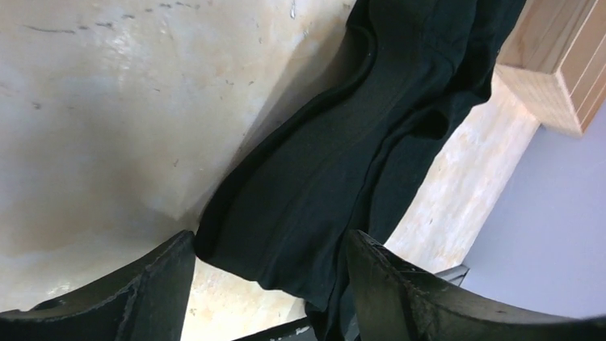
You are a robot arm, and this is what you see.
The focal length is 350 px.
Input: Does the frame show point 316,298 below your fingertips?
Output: Yes.
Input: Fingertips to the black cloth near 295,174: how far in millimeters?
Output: 31 mm.
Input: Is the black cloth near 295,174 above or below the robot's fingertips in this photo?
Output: Above.
